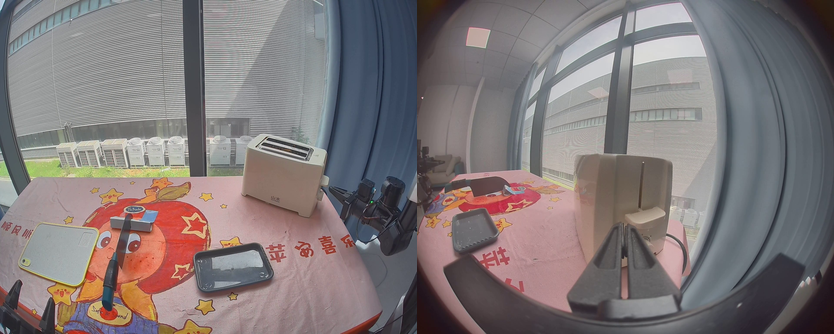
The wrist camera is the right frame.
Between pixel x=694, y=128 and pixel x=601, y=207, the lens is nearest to pixel x=601, y=207.
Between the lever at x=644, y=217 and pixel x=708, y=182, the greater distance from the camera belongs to pixel x=708, y=182.
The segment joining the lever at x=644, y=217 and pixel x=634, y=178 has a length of 4.6 cm.
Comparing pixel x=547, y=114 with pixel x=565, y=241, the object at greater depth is pixel x=547, y=114.
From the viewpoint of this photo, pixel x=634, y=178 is 12.7 cm away.
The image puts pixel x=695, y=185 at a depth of 51.7 cm.
